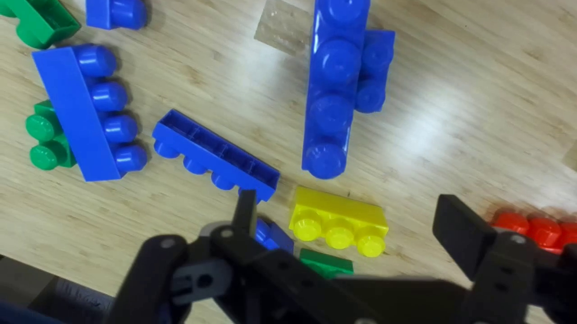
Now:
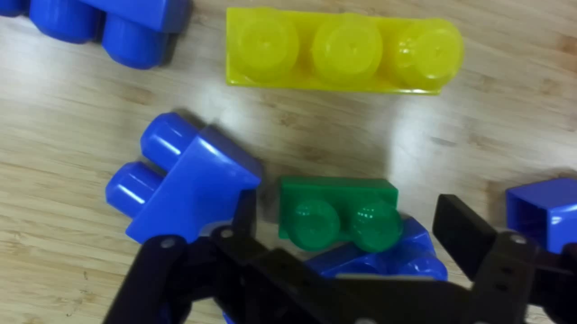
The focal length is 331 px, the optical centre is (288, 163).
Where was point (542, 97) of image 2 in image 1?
[436, 245]
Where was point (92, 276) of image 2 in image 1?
hidden
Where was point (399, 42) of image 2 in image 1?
[360, 238]
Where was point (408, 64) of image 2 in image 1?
[361, 248]
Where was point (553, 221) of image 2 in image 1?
hidden
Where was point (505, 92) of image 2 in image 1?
[418, 239]
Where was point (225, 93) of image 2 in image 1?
[285, 211]
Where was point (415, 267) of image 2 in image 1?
hidden
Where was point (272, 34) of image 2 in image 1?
[312, 231]
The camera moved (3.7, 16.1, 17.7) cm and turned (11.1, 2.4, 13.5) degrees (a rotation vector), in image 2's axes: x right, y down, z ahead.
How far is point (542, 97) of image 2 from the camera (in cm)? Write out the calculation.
In image 1: (436, 245)
Lens distortion: small
Without the rotation = (436, 245) rotated by (-11.1, -2.4, -13.5) degrees = (451, 276)
Parallax in y = 276 − 97 = 179 px
Pixels from centre = 276 − 163 = 113 px
Depth = (focal length × move down − pixels from centre × move ahead) ÷ parallax = (331 × 16.1 − 113 × 17.7) ÷ 179 = (5329.1 − 2000.1) ÷ 179 = 3329 ÷ 179 = 18.6 cm
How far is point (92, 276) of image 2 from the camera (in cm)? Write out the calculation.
In image 1: hidden, so can't triangulate
Depth by eye ≈ 19.8 cm
